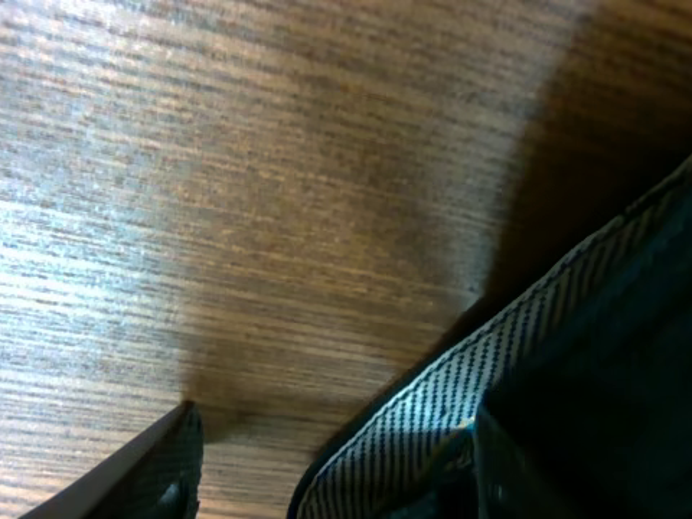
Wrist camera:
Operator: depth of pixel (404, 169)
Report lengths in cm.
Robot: 7.6cm, roughly.
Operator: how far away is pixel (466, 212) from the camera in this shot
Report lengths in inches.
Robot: It's roughly 3.2in from the lens.
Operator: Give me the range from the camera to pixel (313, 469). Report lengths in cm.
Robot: It's about 10.7cm away.
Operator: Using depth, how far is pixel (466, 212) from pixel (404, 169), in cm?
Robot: That's roughly 1.4cm.
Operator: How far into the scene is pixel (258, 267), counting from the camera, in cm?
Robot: I'd say 8.2cm.
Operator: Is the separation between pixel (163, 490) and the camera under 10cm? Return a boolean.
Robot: True
